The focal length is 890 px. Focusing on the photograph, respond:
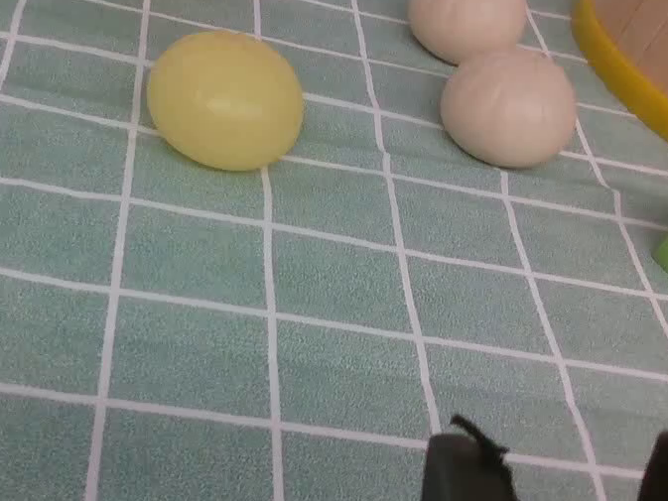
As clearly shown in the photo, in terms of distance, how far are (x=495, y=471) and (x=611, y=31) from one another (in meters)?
0.375

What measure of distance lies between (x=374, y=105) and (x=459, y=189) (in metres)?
0.053

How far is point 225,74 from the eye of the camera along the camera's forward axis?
0.949ft

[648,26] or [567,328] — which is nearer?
[567,328]

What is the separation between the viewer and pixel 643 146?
41.5 cm

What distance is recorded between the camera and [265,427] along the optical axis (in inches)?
9.51

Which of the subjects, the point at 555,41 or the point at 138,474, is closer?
the point at 138,474

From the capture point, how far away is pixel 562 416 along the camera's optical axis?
0.929ft

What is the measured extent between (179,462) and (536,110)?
0.203 metres

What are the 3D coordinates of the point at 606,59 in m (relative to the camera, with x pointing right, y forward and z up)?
(0.126, 0.442, 0.089)

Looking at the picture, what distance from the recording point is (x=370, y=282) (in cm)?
29.6

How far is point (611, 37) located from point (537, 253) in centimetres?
15.5

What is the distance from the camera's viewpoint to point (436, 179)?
0.348 metres

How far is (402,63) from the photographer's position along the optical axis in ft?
1.315

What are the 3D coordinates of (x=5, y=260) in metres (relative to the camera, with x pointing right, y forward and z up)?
(-0.095, 0.250, -0.003)

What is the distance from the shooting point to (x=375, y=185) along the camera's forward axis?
334 mm

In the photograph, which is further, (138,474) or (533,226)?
(533,226)

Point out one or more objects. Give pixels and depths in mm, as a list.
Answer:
- yellow bun [223, 99]: 286 mm
